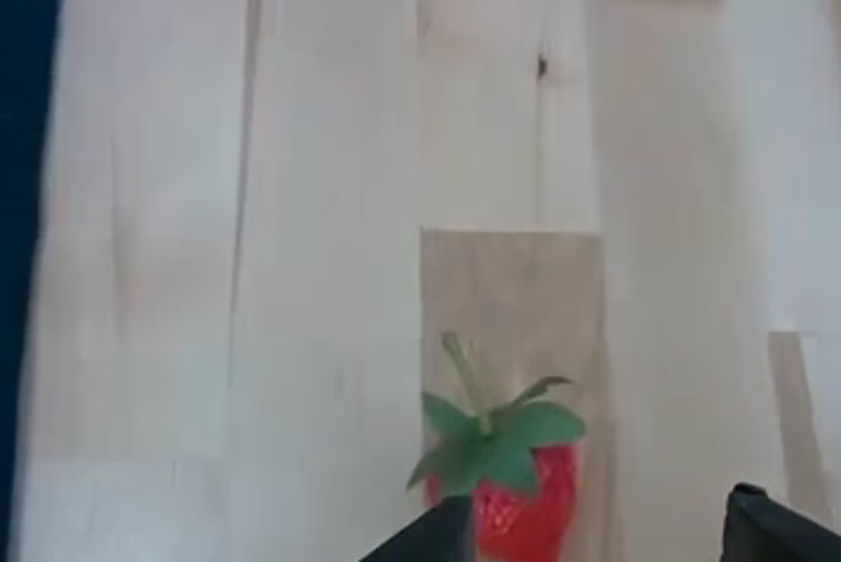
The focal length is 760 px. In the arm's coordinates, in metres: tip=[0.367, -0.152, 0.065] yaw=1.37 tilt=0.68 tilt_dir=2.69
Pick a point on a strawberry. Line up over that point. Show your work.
Strawberry: pixel (515, 480)
Going straight down, the gripper lands at: (527, 559)
Gap right in the image ≈ -0.005 m
Gap up in the image ≈ 0.013 m
Image right, in the arm's axes = (cos(yaw), sin(yaw)) = (cos(1.37), sin(1.37)) = (0.199, 0.980)
Image up, in the arm's axes = (-sin(yaw), cos(yaw)) = (-0.980, 0.199)
Move = gap right * image right + gap up * image up = -0.005 * (0.199, 0.980) + 0.013 * (-0.980, 0.199) = (-0.014, -0.002) m
New position = tip + move = (0.367, -0.152) + (-0.014, -0.002) = (0.353, -0.154) m
Length of the move = sqrt((-0.014)^2 + (-0.002)^2) = 0.014 m
Lined up before moving (within 0.02 m)? 0.014 < 0.02, so yes
